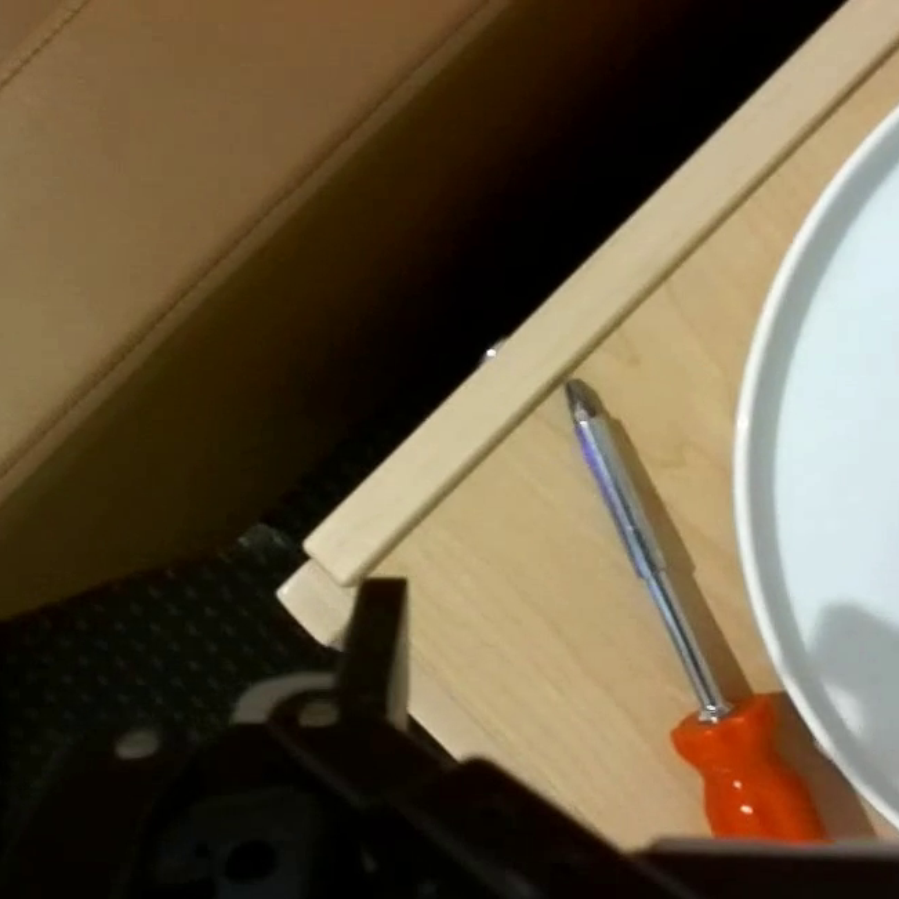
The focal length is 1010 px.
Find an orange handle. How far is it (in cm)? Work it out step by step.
Pixel: (754, 791)
Endpoints: (704, 800), (785, 766)
Apparent size = sqrt((785 - 704)^2 + (800 - 766)^2) = 88 px
True size: about 2.4 cm
Distance from the camera = focal length * true size / apparent size = 1010 * 2.4 / 88 = 27.5 cm
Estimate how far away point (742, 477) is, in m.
0.283
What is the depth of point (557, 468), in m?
0.298
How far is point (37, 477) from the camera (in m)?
0.348
